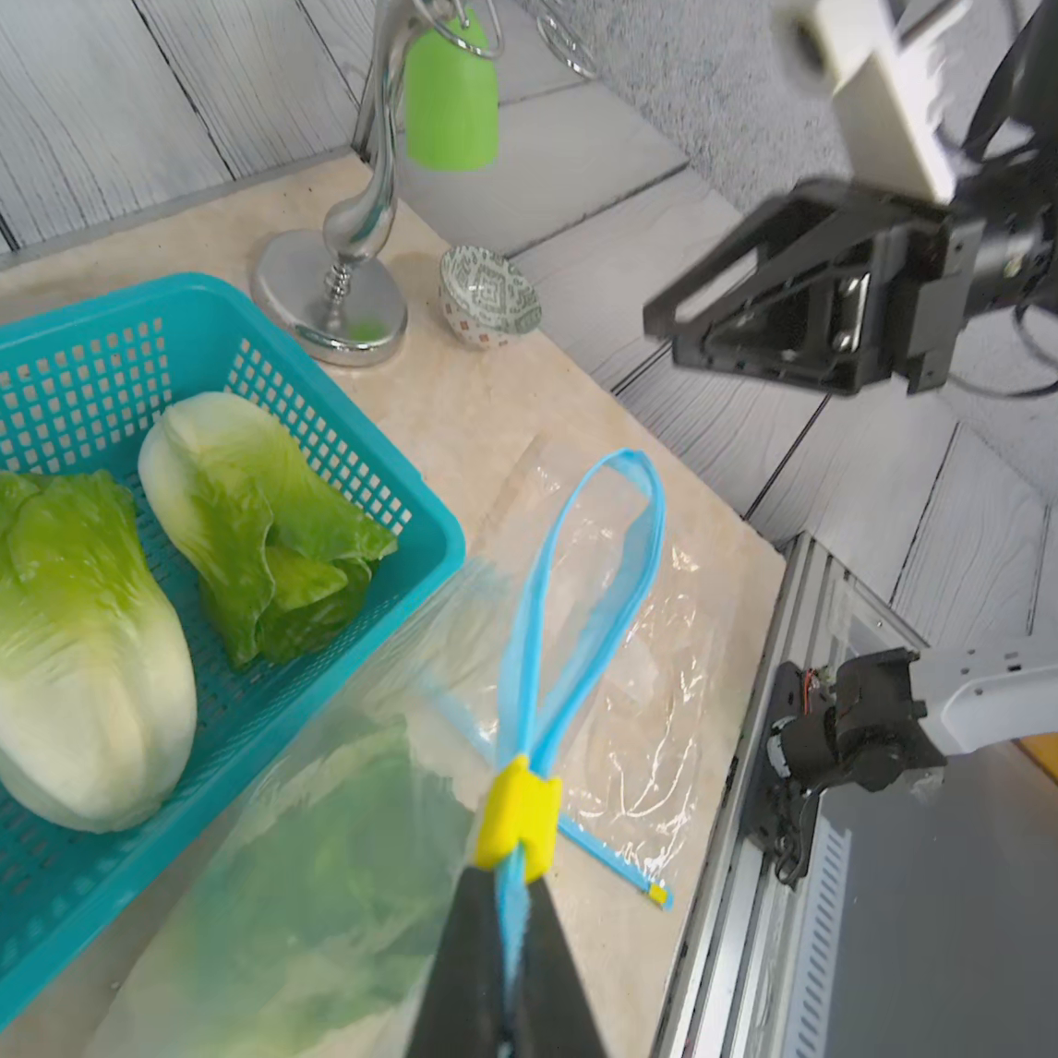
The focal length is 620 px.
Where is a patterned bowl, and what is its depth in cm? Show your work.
Pixel: (491, 309)
Edge pixels: (462, 247), (509, 343)
Size in the image = sqrt((509 - 462)^2 + (343 - 247)^2) = 107 px
True size ≈ 11.4 cm
Depth = focal length * true size / size in the image = 620 * 11.4 / 107 = 66.1 cm
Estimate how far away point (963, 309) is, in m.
0.22
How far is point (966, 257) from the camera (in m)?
0.21
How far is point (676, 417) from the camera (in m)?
0.75
